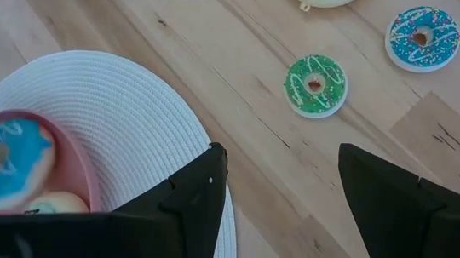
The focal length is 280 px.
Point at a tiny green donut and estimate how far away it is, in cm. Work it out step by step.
Pixel: (316, 86)
Opposite edges: (284, 86), (347, 86)
Size in the image = 347 − 284 = 63 px
True size ≈ 4.8 cm
Distance = focal length × true size / size in the image = 280 × 4.8 / 63 = 21.3 cm
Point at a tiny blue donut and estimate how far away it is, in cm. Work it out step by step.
Pixel: (422, 36)
Opposite edges: (422, 7), (422, 71)
Size in the image = 71 − 7 = 64 px
True size ≈ 4.7 cm
Distance = focal length × true size / size in the image = 280 × 4.7 / 64 = 20.6 cm
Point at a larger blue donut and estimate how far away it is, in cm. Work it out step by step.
Pixel: (16, 133)
Opposite edges: (18, 119), (18, 193)
Size in the image = 193 − 119 = 74 px
True size ≈ 6.9 cm
Distance = focal length × true size / size in the image = 280 × 6.9 / 74 = 26.1 cm
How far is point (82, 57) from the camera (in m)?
0.290
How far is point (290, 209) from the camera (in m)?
0.223
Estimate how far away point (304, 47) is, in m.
0.235
